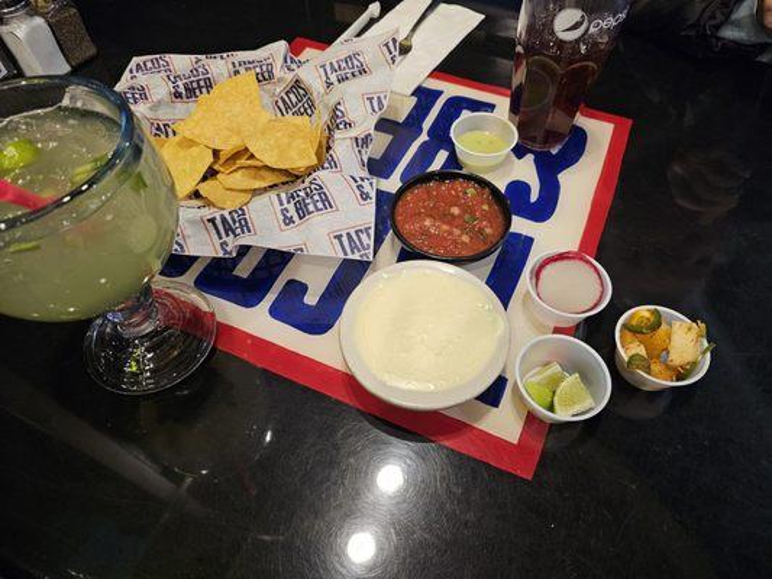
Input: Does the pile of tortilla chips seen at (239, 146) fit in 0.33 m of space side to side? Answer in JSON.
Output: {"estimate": true}
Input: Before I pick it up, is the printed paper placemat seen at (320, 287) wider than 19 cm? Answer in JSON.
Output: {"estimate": true}
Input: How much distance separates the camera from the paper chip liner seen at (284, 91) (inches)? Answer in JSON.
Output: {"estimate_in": 27.1}
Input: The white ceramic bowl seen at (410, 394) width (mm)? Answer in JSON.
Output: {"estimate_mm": 115}
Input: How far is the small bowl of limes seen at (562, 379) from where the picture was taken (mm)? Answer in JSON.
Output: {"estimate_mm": 511}
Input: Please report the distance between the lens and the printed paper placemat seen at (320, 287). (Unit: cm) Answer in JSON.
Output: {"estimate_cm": 59.4}
